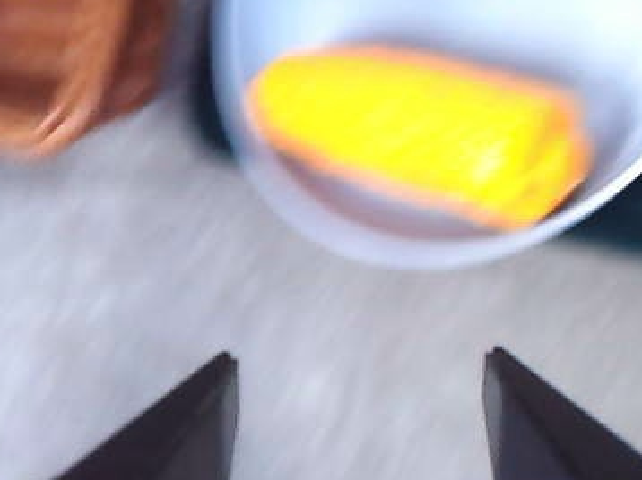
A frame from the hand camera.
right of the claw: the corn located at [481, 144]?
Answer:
Yes
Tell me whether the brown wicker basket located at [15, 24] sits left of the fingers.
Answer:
Yes
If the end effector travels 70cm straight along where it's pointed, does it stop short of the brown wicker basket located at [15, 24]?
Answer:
No
